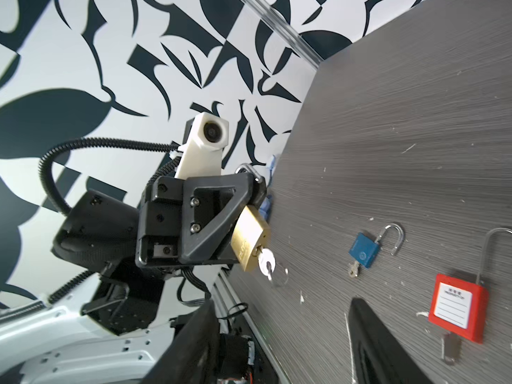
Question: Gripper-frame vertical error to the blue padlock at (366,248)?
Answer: down by 15.0cm

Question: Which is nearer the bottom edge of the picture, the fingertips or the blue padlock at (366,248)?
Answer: the fingertips

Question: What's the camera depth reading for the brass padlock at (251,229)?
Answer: 15.9cm

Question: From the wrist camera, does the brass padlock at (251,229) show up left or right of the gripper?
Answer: left

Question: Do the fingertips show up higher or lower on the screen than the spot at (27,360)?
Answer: higher

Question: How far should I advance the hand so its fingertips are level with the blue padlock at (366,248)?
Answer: 19.4cm

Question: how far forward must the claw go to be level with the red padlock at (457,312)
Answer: 7.9cm

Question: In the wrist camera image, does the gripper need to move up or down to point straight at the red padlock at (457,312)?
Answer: down

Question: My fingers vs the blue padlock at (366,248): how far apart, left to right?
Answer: right by 12.0cm

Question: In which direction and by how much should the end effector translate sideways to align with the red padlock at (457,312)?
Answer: right by 16.3cm

